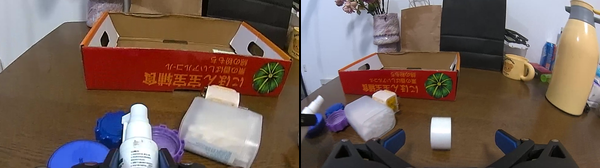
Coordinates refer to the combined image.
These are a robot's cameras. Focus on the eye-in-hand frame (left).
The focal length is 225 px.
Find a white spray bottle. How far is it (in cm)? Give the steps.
Location: (139, 163)
Endpoints: (119, 159), (158, 159)
Span in pixels = 158 - 119 = 39 px
Real span ≈ 2.4 cm
Depth = focal length · real span / span in pixels = 225 · 2.4 / 39 = 13.8 cm
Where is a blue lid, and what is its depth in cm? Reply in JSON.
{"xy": [75, 156], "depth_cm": 20.1}
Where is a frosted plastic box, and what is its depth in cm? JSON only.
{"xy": [222, 140], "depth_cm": 20.6}
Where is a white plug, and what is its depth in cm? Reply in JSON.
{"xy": [223, 95], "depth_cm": 25.9}
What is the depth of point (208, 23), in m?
0.486
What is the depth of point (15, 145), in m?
0.231
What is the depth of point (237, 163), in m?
0.204
